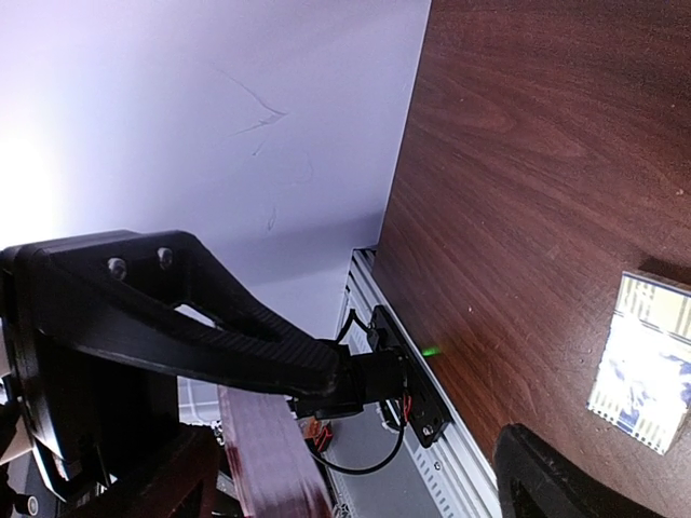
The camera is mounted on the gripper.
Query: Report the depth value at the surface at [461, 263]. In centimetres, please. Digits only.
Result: 34.4
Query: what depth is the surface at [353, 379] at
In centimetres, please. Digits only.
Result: 40.0
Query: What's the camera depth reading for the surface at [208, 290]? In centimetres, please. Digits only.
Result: 11.1
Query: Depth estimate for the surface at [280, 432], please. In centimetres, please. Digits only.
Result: 6.6
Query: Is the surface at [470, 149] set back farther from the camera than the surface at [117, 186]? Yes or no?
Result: No
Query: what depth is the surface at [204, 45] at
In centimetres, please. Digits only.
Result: 36.0
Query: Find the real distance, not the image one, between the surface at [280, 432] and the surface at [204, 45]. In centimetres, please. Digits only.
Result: 43.8
